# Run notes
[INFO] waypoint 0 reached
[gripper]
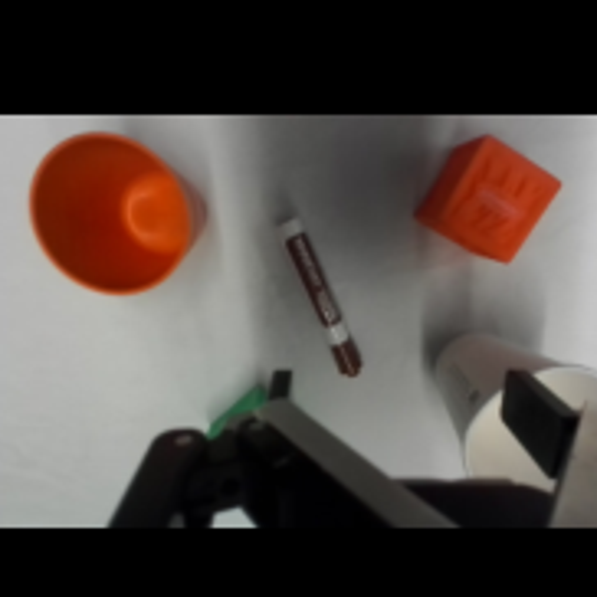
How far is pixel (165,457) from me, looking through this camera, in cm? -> The camera is 9.5 cm from pixel (165,457).
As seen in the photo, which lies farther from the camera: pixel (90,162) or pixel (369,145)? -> pixel (369,145)
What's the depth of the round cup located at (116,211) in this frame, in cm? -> It's roughly 27.8 cm from the lens.
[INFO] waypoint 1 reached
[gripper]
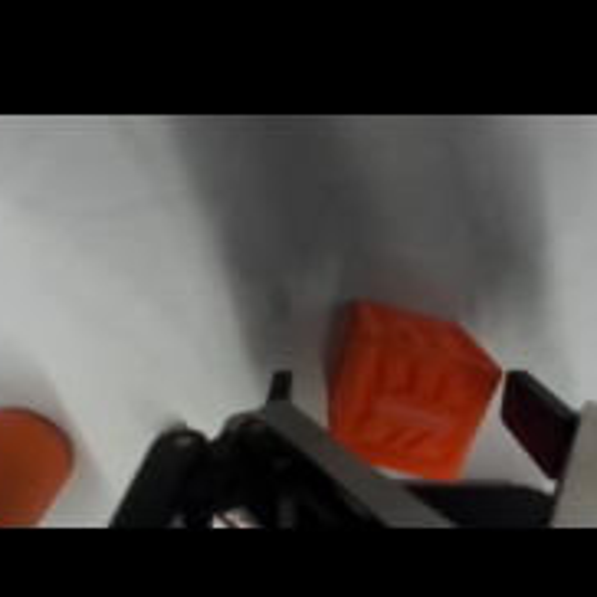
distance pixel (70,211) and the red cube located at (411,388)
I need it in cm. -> About 17.1 cm apart.
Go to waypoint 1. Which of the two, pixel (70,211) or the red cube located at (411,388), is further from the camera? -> Pixel (70,211) sits farther back.
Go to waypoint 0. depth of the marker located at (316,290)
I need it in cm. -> Its depth is about 27.7 cm.
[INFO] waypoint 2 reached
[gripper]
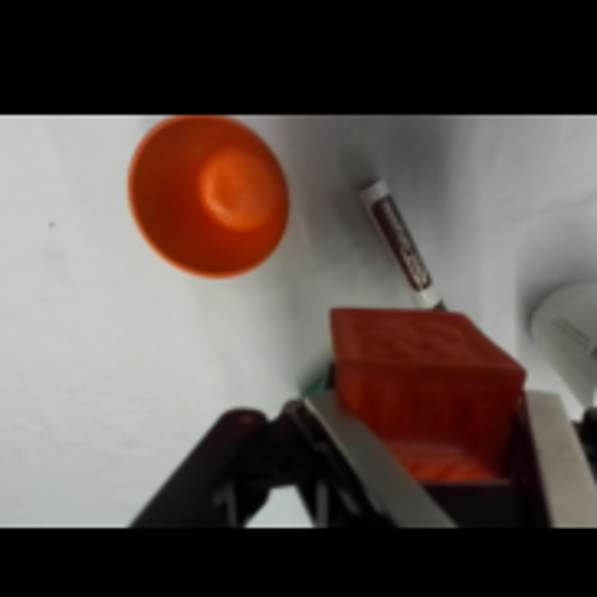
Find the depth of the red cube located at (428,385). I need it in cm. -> I'd estimate 10.5 cm.
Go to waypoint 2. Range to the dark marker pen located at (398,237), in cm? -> 26.0 cm, roughly.
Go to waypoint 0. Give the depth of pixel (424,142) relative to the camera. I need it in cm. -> 27.4 cm, roughly.
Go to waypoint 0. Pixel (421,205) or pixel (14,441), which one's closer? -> Pixel (421,205), it seems.
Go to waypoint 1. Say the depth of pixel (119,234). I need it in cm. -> Around 19.3 cm.
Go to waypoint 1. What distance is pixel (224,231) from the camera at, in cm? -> Close to 18.9 cm.
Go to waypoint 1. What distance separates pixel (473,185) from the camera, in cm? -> Roughly 17.7 cm from the viewpoint.
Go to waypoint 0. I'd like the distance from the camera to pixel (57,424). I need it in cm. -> 32.0 cm from the camera.
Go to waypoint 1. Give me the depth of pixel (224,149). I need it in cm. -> Its depth is about 18.1 cm.
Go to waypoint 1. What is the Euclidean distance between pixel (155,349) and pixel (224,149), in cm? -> ~10.3 cm
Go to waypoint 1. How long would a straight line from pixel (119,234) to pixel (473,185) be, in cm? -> approx 16.4 cm
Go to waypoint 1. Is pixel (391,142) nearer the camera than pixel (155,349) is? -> Yep
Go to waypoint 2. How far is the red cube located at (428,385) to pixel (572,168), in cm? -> That's roughly 23.6 cm.
